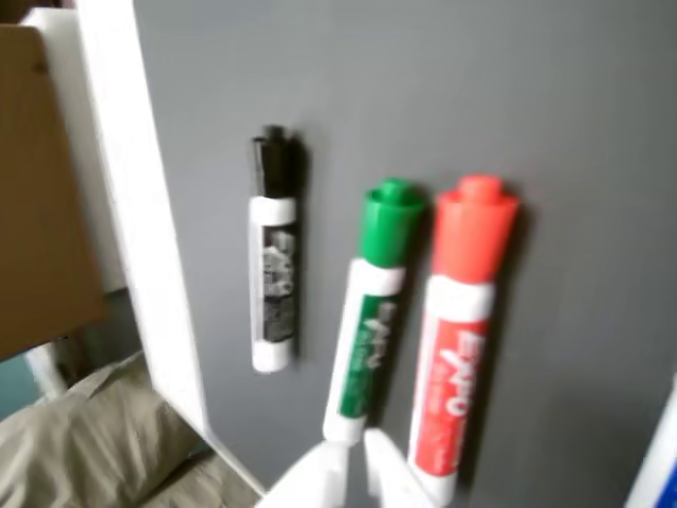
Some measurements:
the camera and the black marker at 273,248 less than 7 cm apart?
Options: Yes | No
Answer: No
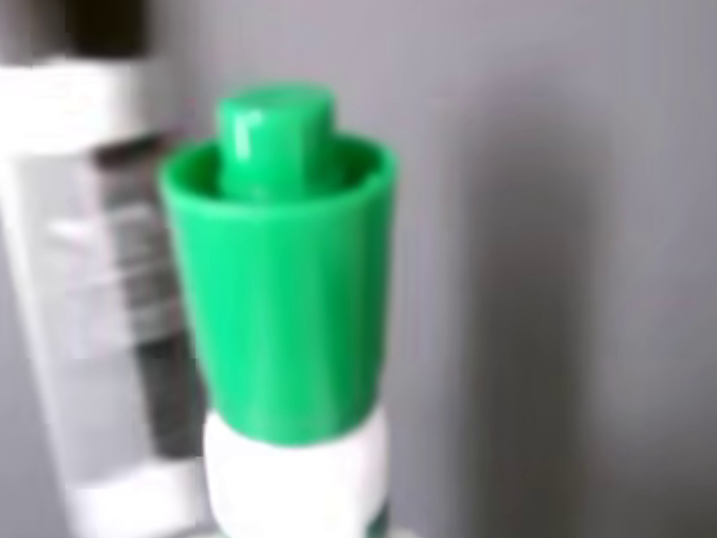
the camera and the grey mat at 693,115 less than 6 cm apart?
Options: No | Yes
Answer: No
